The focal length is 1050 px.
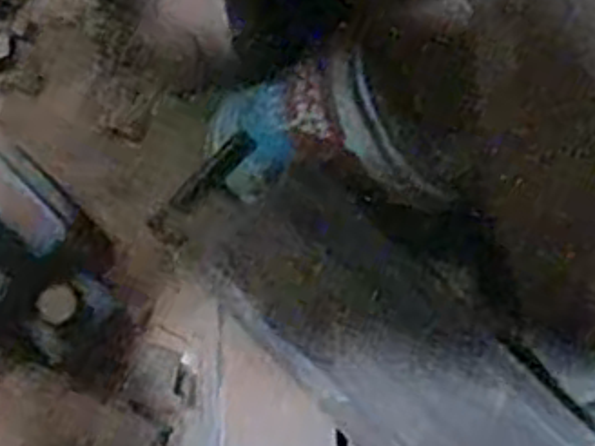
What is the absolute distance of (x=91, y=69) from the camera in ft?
3.488

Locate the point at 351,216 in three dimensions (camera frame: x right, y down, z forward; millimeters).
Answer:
(44, -6, 858)

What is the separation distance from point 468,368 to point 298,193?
19.6cm

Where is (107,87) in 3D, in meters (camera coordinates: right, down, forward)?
(-0.193, -0.138, 1.059)

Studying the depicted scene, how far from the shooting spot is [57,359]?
0.962 metres

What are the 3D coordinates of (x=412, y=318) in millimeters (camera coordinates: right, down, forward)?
(92, 75, 847)

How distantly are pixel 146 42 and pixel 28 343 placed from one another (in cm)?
31.8

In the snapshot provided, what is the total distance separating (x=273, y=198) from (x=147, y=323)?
0.637 feet

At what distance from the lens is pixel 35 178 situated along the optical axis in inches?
39.92

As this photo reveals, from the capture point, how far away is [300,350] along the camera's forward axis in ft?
2.787

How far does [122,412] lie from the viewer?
3.173 feet

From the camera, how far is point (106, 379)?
968mm

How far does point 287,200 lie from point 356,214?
2.34 inches

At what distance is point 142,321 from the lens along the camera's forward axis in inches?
38.61

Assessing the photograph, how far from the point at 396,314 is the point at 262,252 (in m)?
0.121

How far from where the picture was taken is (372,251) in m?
0.855

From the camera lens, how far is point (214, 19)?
1.036 m
